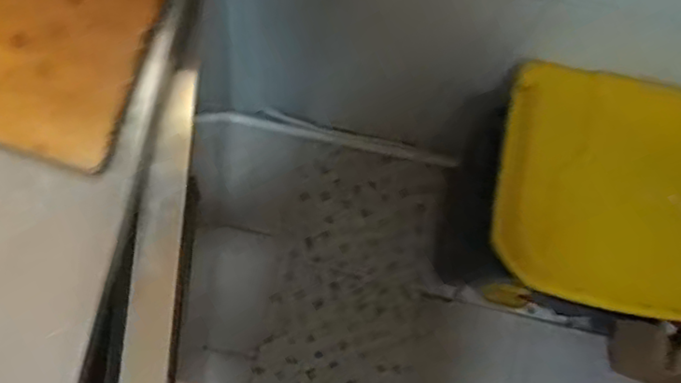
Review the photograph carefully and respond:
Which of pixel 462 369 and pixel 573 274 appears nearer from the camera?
pixel 573 274

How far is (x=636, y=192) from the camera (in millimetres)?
981

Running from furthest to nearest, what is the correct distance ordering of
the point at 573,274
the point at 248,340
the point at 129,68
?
the point at 248,340, the point at 573,274, the point at 129,68

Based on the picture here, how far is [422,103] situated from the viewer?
4.116 feet

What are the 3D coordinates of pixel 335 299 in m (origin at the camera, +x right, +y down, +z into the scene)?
(-0.013, 0.220, 1.340)

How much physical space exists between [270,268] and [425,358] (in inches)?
14.15

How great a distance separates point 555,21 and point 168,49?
0.571 metres

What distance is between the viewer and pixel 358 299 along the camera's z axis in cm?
135.0

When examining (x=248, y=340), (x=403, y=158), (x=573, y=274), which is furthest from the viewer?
(x=403, y=158)

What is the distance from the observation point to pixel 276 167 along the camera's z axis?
1.462 metres

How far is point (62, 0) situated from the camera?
561mm

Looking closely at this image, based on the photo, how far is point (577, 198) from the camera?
3.201ft

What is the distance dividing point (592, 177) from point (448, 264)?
0.457 meters

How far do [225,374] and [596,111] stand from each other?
2.551 ft

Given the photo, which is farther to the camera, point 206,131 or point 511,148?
point 206,131

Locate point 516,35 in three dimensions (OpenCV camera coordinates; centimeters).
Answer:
(25.0, -22.6, 101.1)

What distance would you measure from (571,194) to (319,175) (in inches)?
20.82

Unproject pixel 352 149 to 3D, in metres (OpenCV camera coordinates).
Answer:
(0.021, -0.087, 1.419)

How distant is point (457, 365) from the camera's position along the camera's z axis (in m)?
1.350

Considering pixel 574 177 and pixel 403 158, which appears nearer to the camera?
pixel 574 177

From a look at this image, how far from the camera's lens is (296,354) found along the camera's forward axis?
129.1cm

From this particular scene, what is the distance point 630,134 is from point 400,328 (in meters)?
0.581

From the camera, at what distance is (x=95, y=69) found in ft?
1.830
